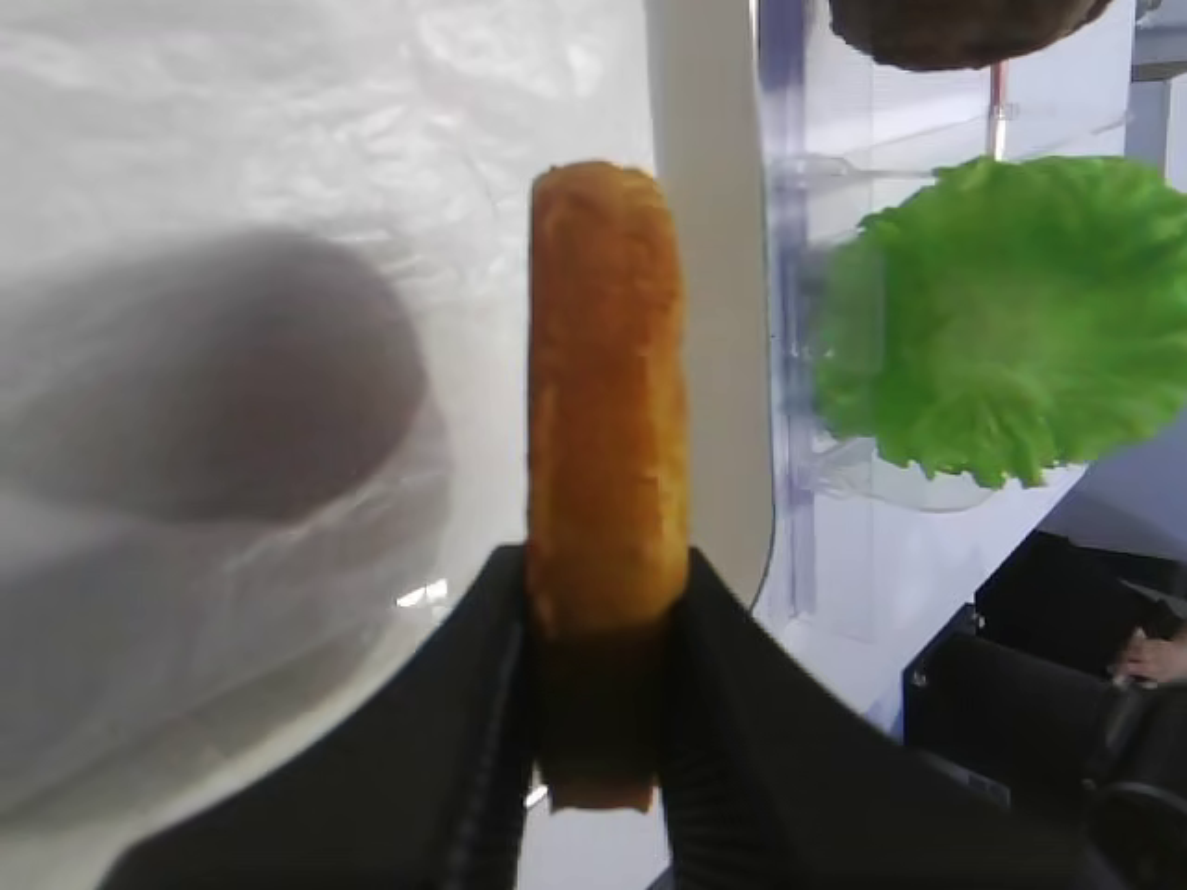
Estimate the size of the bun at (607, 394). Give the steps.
Real size ≈ 8.0 cm
Opposite edges: (607, 164), (607, 807)
Apparent size = 807 − 164 = 643 px
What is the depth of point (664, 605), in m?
0.099
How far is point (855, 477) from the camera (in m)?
0.312
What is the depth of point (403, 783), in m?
0.065
